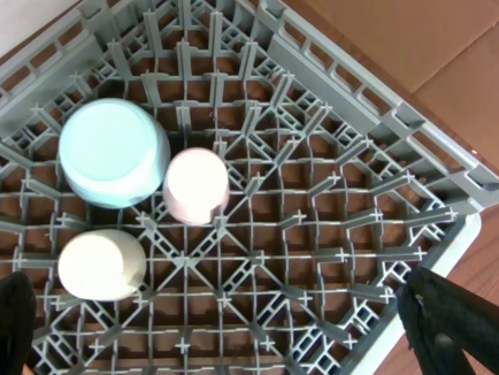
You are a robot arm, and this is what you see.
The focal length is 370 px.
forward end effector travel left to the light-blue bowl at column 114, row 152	26.7 cm
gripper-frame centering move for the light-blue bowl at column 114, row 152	left 9.7 cm, then down 6.9 cm
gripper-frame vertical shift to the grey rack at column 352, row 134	down 8.3 cm
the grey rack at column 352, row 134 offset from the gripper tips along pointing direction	36.5 cm
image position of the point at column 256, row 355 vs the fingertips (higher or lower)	lower
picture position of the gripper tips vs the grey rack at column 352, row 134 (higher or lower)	lower
